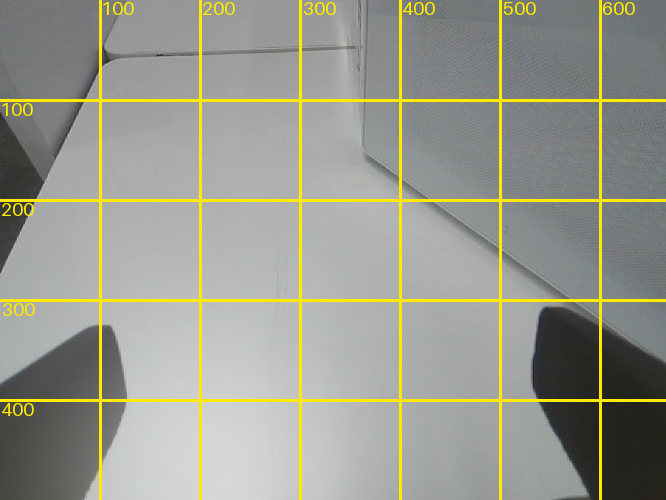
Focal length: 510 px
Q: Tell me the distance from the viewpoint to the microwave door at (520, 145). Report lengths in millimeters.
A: About 381 millimeters from the camera.
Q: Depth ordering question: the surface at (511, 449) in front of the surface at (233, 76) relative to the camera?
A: yep
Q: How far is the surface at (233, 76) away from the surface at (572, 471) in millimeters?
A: Straight line: 569 millimeters.
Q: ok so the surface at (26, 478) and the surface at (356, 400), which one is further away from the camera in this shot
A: The surface at (356, 400), it's more distant.
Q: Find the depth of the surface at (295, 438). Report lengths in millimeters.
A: 360 millimeters, roughly.
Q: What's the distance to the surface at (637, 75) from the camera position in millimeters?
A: Around 291 millimeters.
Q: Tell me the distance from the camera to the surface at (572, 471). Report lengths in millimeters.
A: I'd estimate 338 millimeters.
